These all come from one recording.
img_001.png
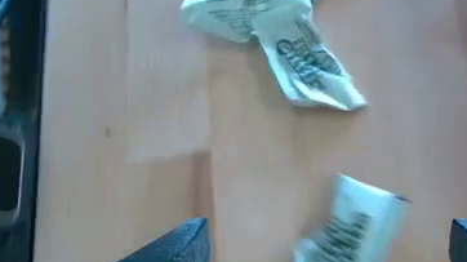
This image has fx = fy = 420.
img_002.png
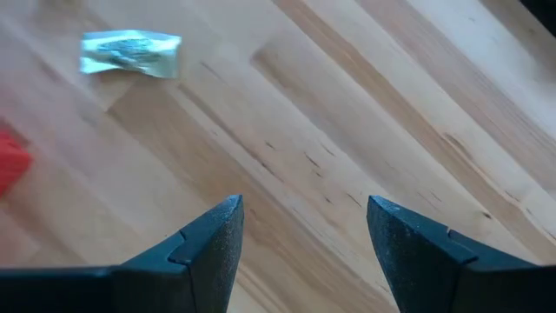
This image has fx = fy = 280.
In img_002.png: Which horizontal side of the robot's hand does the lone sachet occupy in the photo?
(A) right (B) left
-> (B) left
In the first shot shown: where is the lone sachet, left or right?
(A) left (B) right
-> (B) right
